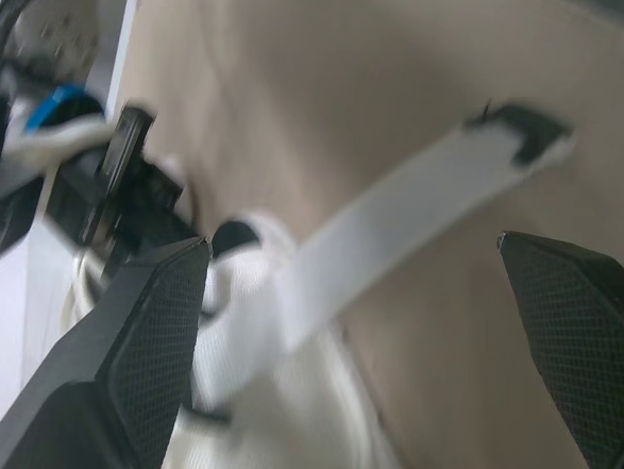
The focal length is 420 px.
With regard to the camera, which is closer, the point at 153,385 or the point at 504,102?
the point at 153,385

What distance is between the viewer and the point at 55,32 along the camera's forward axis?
217 mm

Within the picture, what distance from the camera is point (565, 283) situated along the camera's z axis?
75 millimetres

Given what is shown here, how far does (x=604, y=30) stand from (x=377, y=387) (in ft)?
0.441

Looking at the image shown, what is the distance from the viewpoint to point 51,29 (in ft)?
0.702

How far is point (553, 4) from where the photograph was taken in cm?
12.1

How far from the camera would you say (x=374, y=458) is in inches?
5.81

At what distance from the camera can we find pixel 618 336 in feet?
0.204

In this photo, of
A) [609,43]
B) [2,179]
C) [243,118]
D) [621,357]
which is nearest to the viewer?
[621,357]

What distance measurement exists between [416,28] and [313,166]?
0.079 m

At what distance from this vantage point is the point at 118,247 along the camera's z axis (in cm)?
21.8

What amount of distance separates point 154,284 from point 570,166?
0.359 ft

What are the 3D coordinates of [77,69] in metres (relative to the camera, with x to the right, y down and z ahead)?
(-0.132, -0.093, 0.236)

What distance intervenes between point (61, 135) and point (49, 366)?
16.9cm

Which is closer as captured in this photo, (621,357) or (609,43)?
(621,357)

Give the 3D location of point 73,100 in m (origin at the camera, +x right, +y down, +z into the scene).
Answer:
(-0.126, -0.071, 0.222)

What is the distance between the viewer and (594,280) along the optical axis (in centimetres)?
6.9

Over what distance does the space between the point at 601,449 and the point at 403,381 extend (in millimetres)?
88

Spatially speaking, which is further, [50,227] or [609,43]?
[50,227]

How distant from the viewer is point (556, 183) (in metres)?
0.115

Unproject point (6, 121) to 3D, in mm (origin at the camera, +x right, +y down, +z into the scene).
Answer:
(-130, -48, 179)

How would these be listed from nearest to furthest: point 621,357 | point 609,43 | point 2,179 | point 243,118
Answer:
point 621,357
point 609,43
point 2,179
point 243,118

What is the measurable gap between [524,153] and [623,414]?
8.1cm
